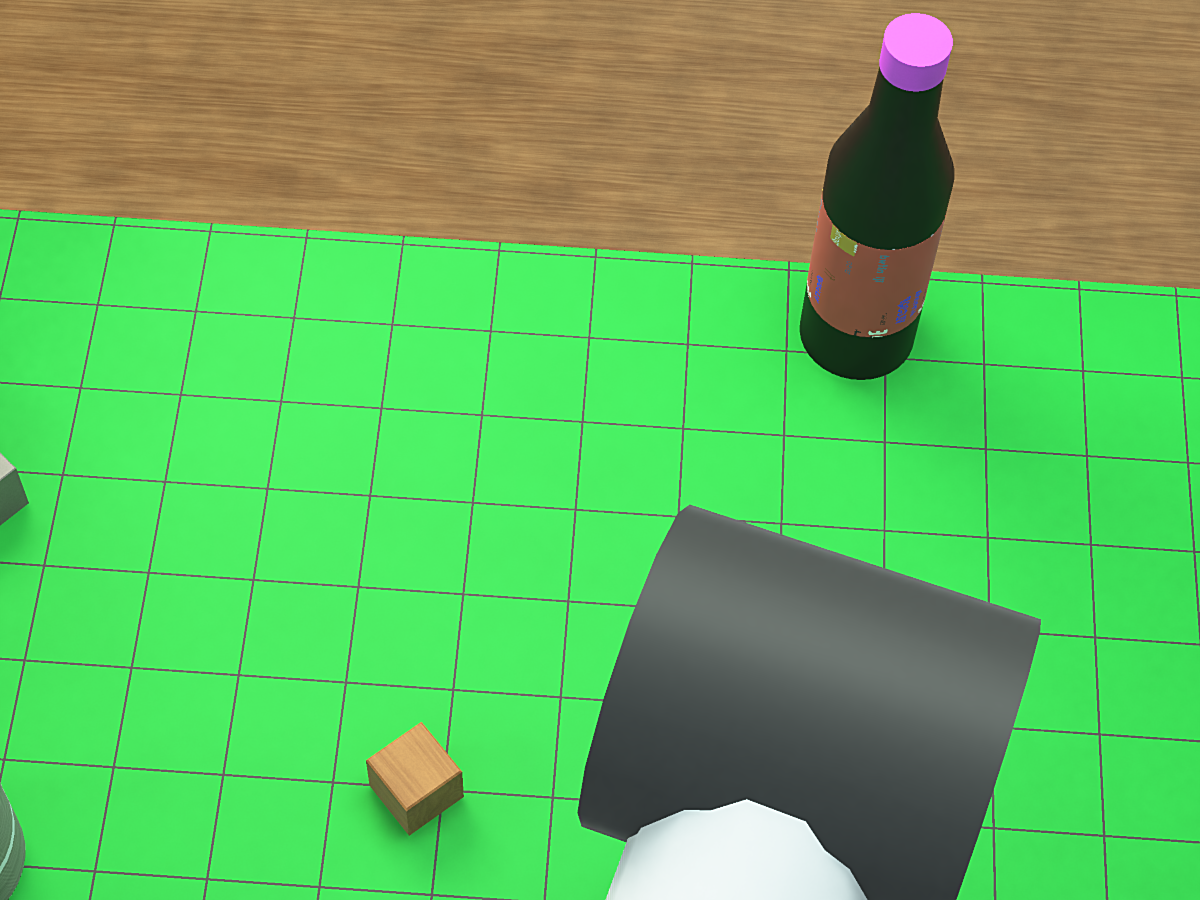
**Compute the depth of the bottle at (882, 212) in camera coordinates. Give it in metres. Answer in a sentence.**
It's 1.118 m away.

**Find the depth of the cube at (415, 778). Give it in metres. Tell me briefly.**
Close to 1.087 m.

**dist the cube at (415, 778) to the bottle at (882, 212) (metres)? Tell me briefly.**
Best guess: 0.337 m.

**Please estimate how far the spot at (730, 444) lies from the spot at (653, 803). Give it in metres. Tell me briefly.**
0.563 m

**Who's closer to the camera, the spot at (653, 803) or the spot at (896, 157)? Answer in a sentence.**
The spot at (653, 803) is nearer.

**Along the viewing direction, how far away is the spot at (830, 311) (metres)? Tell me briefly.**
Estimated at 1.199 m.

